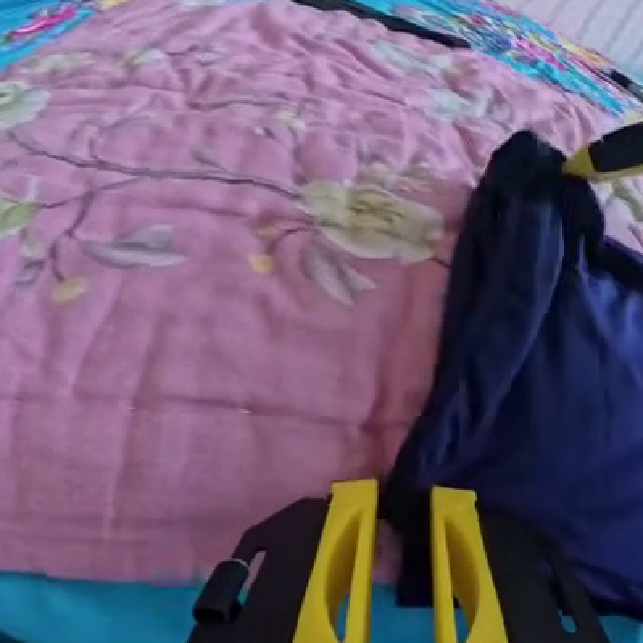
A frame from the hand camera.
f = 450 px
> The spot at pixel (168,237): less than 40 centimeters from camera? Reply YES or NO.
YES
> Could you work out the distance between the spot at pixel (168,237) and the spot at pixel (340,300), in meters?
0.111 meters
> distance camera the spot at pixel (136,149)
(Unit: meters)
0.334 meters
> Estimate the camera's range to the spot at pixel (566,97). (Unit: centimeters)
79.7 centimeters
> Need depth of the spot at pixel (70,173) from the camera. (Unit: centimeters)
30.3 centimeters
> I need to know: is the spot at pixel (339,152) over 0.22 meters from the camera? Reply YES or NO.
YES
